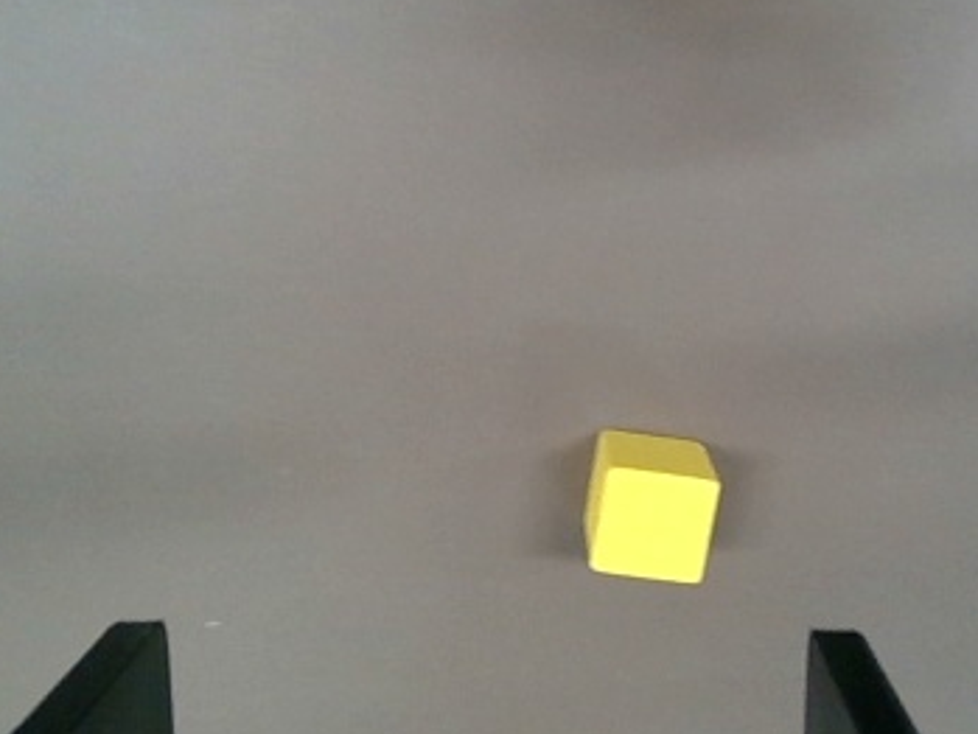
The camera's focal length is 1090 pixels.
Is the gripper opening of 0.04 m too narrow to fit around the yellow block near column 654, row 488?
yes
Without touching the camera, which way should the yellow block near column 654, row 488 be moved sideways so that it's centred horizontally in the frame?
left
